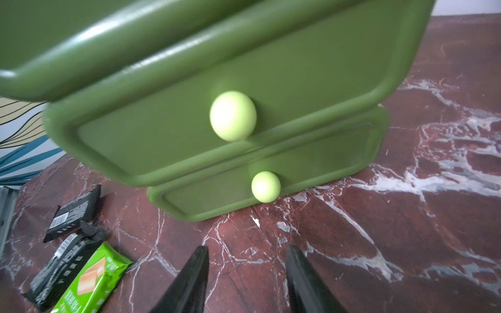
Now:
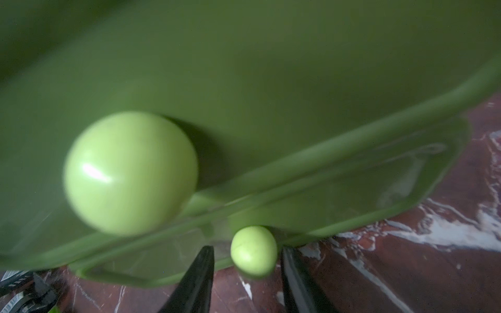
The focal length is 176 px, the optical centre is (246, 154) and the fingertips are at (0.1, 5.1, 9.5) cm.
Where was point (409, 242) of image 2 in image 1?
[363, 190]
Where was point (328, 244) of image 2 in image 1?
[312, 193]
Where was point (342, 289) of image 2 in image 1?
[319, 217]
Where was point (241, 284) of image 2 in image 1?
[252, 219]
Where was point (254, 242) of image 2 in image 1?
[267, 179]
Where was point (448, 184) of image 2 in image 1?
[391, 156]
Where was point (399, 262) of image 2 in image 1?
[355, 201]
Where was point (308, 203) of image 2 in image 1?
[300, 156]
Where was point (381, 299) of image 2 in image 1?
[342, 221]
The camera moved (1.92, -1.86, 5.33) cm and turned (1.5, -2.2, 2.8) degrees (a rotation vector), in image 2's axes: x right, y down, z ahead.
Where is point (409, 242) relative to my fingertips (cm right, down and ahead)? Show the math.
In image 1: (363, 190)
Lens distortion: small
With the camera's turn undone = (363, 190) rotated by (-1.5, 2.2, -2.8) degrees = (375, 190)
Shift in y = 190 - 242 = -52 px
Pixels from centre = 190 - 154 = 36 px
Depth = (focal length * move down - pixels from centre * move ahead) / shift = (176 * (-1.86) - 36 * 5.33) / (-52) = (-327.36 - 191.88) / (-52) = -519.24 / (-52) = 10.0 cm
Right of the camera ~ 9.3 cm
Down from the camera ~ 4.7 cm
Offset = (right, down, depth) - fingertips = (9.3, 4.7, 10.0) - (0.1, 5.1, 9.5) = (9.2, -0.4, 0.5) cm
Between the fingers? no
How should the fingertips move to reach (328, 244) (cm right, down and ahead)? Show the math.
In image 1: (312, 193)
Lens distortion: small
With the camera's turn undone = (312, 193) rotated by (-1.5, 2.2, -2.8) degrees = (322, 195)
Shift in y = 195 - 244 = -49 px
Pixels from centre = 195 - 154 = 41 px
Depth = (focal length * move down - pixels from centre * move ahead) / shift = (176 * (-1.86) - 41 * 5.33) / (-49) = (-327.36 - 218.53) / (-49) = -545.89 / (-49) = 11.1 cm
Right of the camera ~ 5.2 cm
Down from the camera ~ 5.3 cm
Offset = (right, down, depth) - fingertips = (5.2, 5.3, 11.1) - (0.1, 5.1, 9.5) = (5.1, 0.2, 1.6) cm
Between the fingers? no
